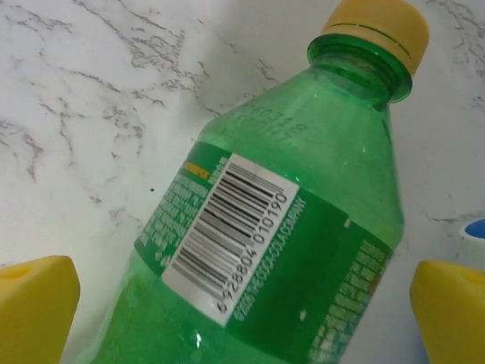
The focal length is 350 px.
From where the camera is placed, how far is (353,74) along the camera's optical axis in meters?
0.094

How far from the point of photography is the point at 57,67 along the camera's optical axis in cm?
11.3

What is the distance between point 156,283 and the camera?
3.28 inches

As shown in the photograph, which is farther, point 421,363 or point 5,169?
point 421,363

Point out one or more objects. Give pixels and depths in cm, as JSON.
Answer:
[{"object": "green bottle", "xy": [269, 249], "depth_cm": 7.7}]

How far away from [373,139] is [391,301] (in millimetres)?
88

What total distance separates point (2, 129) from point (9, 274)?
5.3 centimetres

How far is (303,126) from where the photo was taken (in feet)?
0.282

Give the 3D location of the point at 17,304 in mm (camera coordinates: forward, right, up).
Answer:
(73, -47, -25)

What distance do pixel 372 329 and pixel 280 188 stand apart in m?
0.100

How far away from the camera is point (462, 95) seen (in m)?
0.152

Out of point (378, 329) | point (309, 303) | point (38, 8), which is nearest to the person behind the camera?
point (309, 303)

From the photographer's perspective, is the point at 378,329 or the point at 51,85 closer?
the point at 51,85

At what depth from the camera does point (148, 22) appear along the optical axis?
4.70 inches

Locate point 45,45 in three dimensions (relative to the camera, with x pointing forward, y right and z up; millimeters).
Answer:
(112, -64, 45)

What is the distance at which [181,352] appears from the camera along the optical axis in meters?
0.078

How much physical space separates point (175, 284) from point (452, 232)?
129 mm

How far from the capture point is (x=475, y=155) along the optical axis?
0.155 metres
